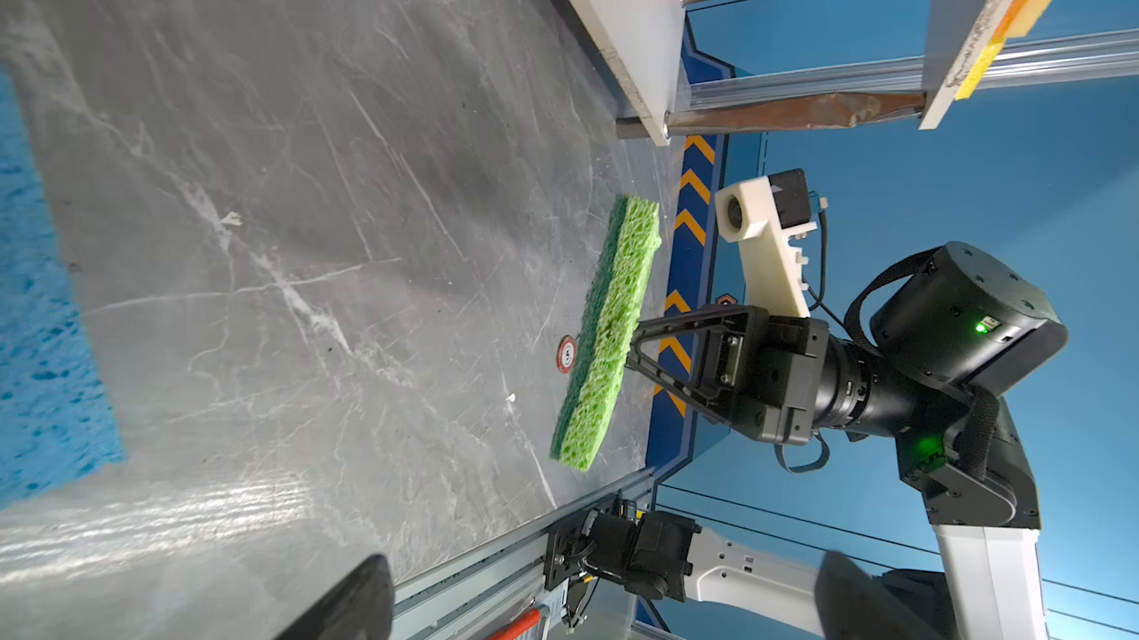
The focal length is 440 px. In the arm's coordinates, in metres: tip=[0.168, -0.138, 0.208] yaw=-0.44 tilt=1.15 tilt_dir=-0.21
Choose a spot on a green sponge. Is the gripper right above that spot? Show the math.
Green sponge: at (615, 298)
Going straight down, the gripper lands at: (137, 410)
Offset right in the picture ≈ 0.105 m
Offset up in the picture ≈ 0.037 m
Picture right, in the arm's axes = (cos(yaw), sin(yaw)) = (cos(-0.44), sin(-0.44)) = (0.905, -0.426)
Picture up, in the arm's axes = (-sin(yaw), cos(yaw)) = (0.426, 0.905)
Move = offset right × picture right + offset up × picture up = 0.105 × (0.905, -0.426) + 0.037 × (0.426, 0.905) = (0.111, -0.011) m
New position = tip + move = (0.168, -0.138) + (0.111, -0.011) = (0.279, -0.149) m
Distance to move = √(0.111² + (-0.011)²) = 0.112 m
Lined up (within 0.02 m)? 0.112 ≥ 0.02, so no
